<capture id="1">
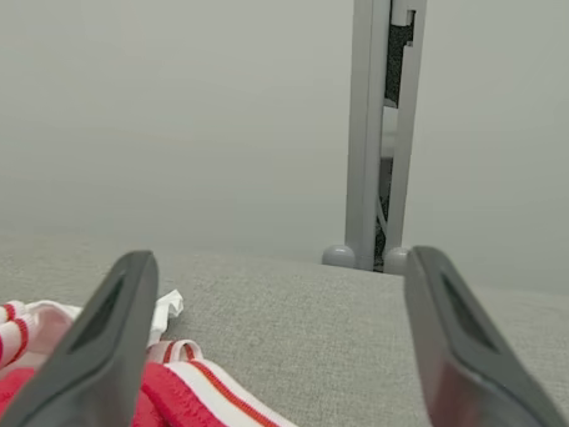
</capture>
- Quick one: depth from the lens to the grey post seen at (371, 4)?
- 60.3 cm
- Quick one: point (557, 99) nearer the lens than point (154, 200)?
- Yes
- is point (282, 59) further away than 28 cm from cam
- Yes
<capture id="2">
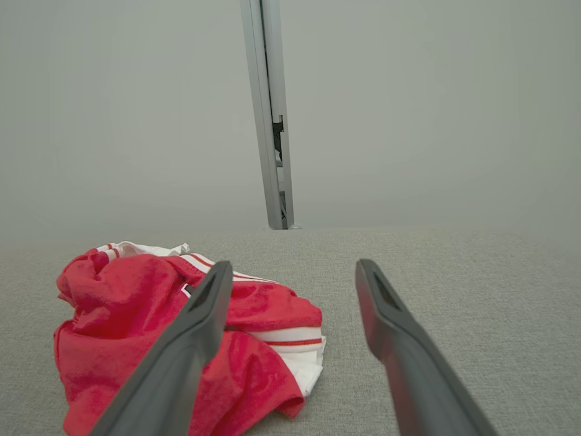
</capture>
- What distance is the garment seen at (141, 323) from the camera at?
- 21.1 cm
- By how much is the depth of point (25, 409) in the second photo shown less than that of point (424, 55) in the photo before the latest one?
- 41.4 cm
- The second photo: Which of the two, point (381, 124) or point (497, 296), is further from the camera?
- Point (381, 124)
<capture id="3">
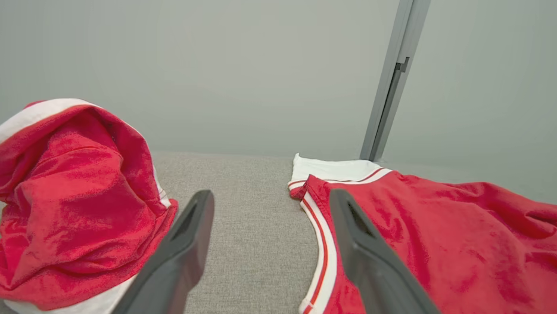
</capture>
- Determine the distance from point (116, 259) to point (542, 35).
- 93.9 cm
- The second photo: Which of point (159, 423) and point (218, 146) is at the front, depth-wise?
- Point (159, 423)
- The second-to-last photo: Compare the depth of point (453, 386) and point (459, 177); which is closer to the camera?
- Point (453, 386)
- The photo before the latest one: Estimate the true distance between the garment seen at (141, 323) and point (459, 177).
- 70.9 cm
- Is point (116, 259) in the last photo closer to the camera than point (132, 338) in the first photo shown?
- No
